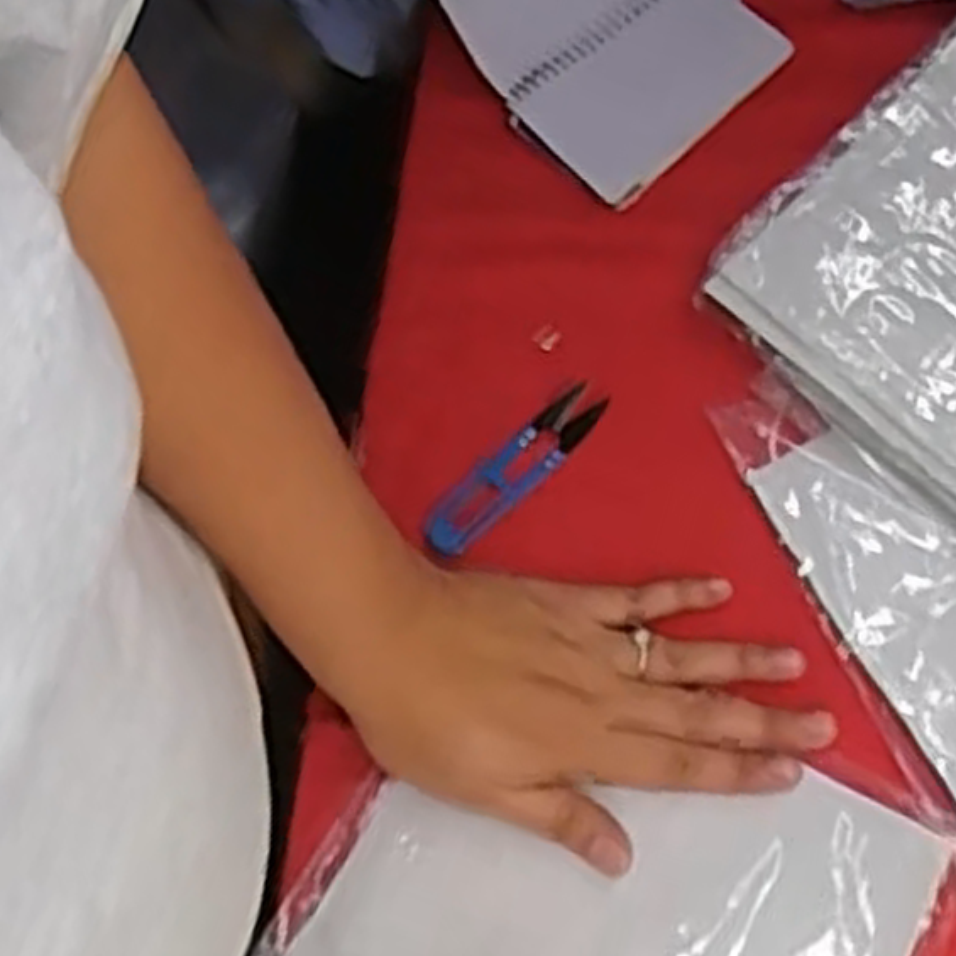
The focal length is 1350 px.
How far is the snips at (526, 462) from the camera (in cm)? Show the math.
Opposite edges: (428, 552), (603, 397)
Actual span ≈ 10.7 cm
Span in pixels = √((603 − 428)² + (552 − 397)²) = 234 px
Distance = focal length × actual span / span in pixels = 1350 × 10.7 / 234 = 61.7 cm
